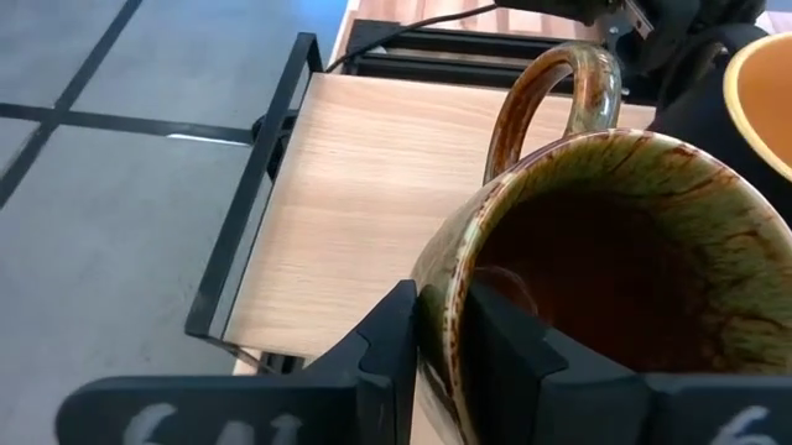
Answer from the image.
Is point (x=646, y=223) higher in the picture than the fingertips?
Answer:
yes
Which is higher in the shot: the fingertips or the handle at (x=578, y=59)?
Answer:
the handle at (x=578, y=59)
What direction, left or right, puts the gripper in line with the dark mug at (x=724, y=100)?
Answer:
right
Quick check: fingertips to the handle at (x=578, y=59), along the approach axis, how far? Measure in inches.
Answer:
1.0 in
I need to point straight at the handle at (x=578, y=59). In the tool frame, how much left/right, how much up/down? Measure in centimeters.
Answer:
4.0 cm right and 6.1 cm up
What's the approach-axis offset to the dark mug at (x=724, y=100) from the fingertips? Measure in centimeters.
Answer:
4.6 cm
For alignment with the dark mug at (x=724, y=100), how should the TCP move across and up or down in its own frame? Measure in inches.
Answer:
4.0 in right and 1.9 in up
